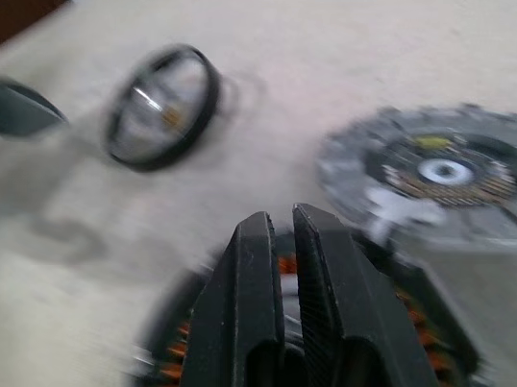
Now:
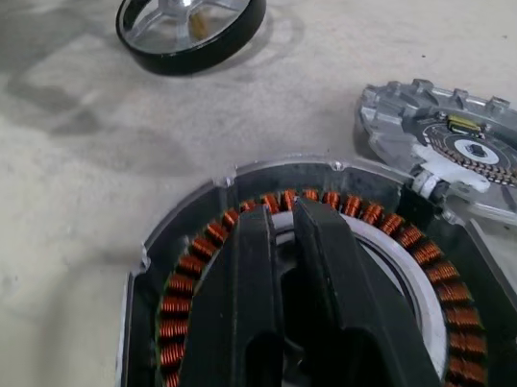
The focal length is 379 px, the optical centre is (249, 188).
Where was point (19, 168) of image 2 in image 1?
[47, 297]
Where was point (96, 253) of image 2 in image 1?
[116, 362]
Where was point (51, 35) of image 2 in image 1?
[59, 164]
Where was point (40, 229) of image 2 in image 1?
[69, 350]
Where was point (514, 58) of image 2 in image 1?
[468, 52]
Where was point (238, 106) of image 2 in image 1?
[218, 183]
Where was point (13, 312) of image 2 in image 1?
out of view
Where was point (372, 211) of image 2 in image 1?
hidden
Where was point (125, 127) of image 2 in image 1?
[126, 233]
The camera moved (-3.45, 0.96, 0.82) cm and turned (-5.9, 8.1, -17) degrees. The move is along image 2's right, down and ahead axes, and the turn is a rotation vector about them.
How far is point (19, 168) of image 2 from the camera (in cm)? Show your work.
In image 1: (47, 297)
Lens distortion: small
Corrected for the turn = (47, 297) rotated by (5.9, -8.1, 17) degrees = (-43, 188)
Disparity in x = -43 - 19 = -62 px
Pixels from centre = -43 - 249 = -292 px
Depth = (focal length * move right - pixels from centre * move ahead) / disparity = (379 * (-3.45) - (-292) * 0.82) / (-62) = (-1307.55 - (-239.44)) / (-62) = -1068.11 / (-62) = 17.2 cm
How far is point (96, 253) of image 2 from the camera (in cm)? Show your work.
In image 1: (116, 362)
Lens distortion: small
Corrected for the turn = (116, 362) rotated by (5.9, -8.1, 17) degrees = (17, 272)
Disparity in x = 17 - 96 = -79 px
Pixels from centre = 17 - 249 = -232 px
Depth = (focal length * move right - pixels from centre * move ahead) / disparity = (379 * (-3.45) - (-232) * 0.82) / (-79) = (-1307.55 - (-190.24)) / (-79) = -1117.31 / (-79) = 14.1 cm
